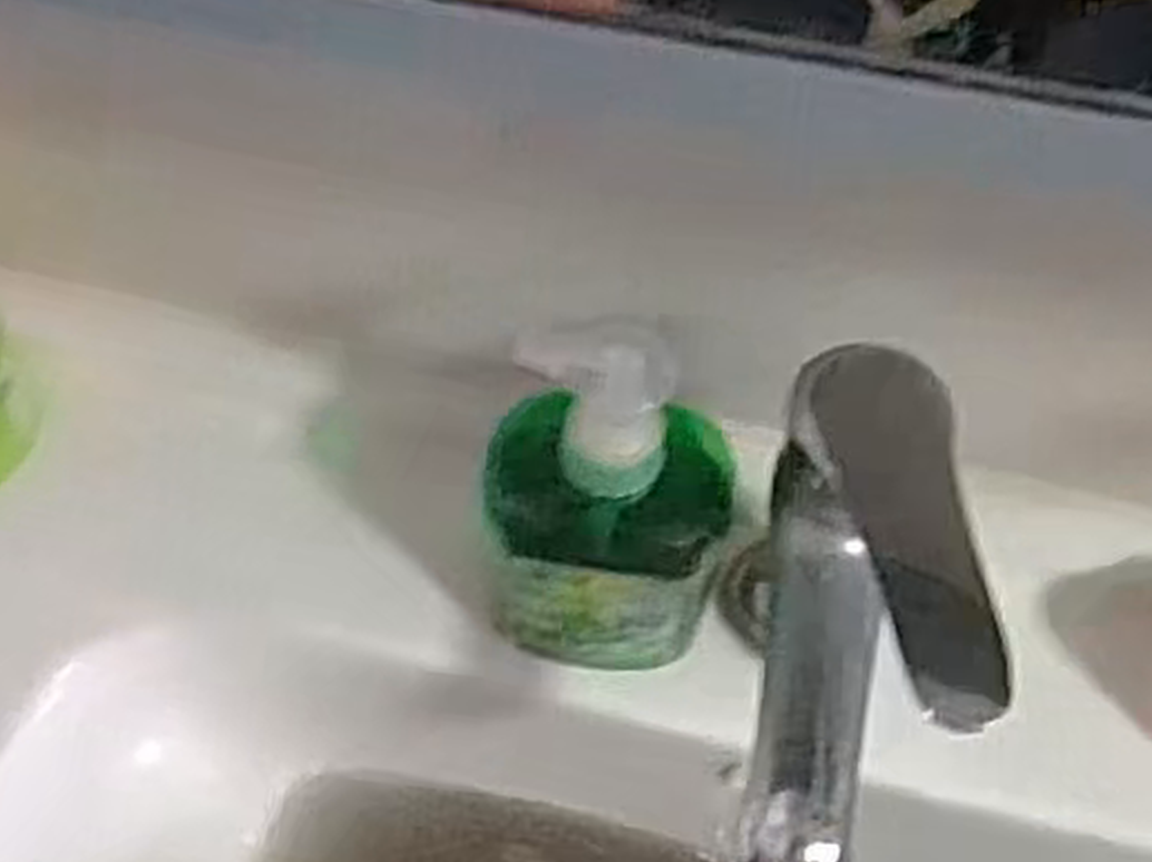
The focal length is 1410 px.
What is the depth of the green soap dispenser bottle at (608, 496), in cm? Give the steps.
Edge pixels: (608, 322), (608, 670)
Actual span ≈ 11.3 cm
Span in pixels = 670 − 322 = 348 px
Distance from the camera = focal length × actual span / span in pixels = 1410 × 11.3 / 348 = 45.8 cm
